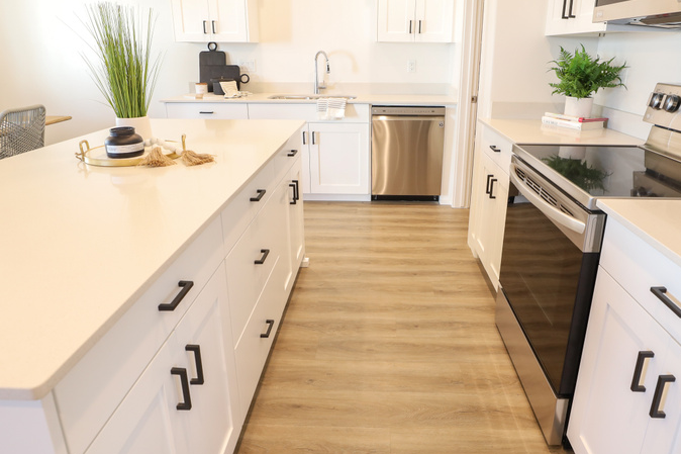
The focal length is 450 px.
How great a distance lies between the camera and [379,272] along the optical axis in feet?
9.18

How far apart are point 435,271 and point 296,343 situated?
3.42 feet

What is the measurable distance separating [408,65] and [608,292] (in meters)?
3.43

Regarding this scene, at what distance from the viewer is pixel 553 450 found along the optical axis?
158cm

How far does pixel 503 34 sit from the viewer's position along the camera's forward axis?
242 cm

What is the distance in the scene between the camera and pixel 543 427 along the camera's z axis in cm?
162

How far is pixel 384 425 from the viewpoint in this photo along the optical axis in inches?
67.4

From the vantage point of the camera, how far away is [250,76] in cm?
435

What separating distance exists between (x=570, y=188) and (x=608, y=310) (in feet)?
1.20

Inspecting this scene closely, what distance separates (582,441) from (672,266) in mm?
745

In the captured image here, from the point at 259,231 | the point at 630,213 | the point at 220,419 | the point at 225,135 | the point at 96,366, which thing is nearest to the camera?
the point at 96,366

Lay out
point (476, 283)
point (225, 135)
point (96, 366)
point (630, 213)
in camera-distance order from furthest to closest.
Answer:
1. point (476, 283)
2. point (225, 135)
3. point (630, 213)
4. point (96, 366)

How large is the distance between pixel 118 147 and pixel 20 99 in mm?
4093

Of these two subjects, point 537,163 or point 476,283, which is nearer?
point 537,163

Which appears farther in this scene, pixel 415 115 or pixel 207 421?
pixel 415 115

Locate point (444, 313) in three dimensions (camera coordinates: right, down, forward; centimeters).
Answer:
(55, 45, 237)

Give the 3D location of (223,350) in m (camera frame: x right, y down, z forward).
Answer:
(-0.34, 0.36, 1.38)

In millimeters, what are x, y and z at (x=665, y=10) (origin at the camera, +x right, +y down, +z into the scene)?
(1033, -686, 1299)

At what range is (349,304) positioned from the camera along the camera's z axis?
8.10 feet

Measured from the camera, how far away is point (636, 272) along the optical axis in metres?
1.06

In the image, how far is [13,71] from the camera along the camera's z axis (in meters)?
4.64

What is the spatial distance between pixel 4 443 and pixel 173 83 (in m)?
4.37

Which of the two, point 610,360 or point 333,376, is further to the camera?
point 333,376
